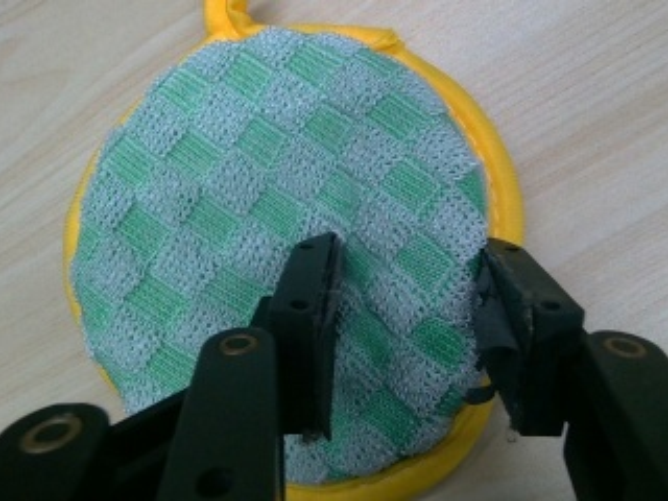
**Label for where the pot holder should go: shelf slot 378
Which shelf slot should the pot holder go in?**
The pot holder should go in shelf slot 378.

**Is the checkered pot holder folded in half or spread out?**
Spread out

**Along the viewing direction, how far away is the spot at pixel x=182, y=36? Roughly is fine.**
Around 149 mm

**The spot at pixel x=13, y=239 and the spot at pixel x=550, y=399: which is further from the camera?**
The spot at pixel x=13, y=239

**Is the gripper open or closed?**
The gripper is open.

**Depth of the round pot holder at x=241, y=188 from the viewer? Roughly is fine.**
Around 115 mm

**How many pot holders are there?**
One pot holder

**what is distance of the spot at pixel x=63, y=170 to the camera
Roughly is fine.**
Around 154 mm

